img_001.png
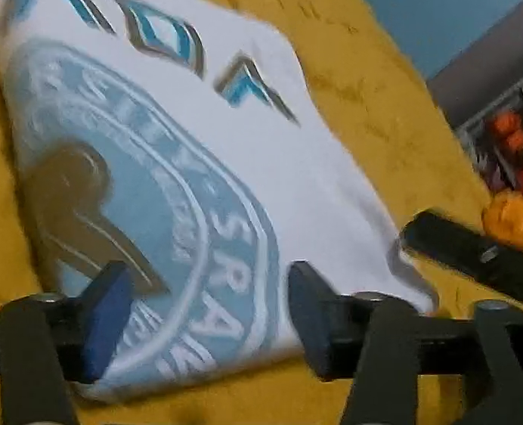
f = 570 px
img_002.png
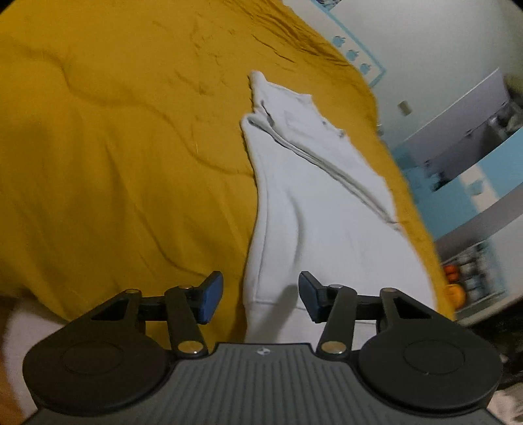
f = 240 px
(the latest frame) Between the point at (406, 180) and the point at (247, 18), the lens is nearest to the point at (247, 18).
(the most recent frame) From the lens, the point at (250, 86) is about 0.387 m away.
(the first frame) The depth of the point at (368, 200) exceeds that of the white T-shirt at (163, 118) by 0.110 m.
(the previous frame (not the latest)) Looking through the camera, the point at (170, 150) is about 0.265 m away.
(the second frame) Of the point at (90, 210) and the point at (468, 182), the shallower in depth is the point at (90, 210).
